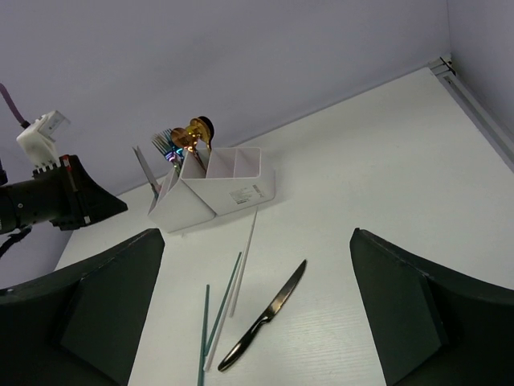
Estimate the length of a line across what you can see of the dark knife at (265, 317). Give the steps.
Physical span ≈ 20.1 cm
Opposite edges: (222, 371), (305, 268)
Span in the image = √((305 - 222)² + (371 - 268)²) = 132 px
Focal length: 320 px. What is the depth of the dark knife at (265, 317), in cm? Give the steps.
Distance = focal length × physical span / span in the image = 320 × 20.1 / 132 = 48.7 cm
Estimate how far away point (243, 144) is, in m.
0.860
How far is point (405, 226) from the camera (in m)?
0.480
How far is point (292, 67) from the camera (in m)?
0.727
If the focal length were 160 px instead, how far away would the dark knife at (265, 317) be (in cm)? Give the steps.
Distance = focal length × physical span / span in the image = 160 × 20.1 / 132 = 24.4 cm
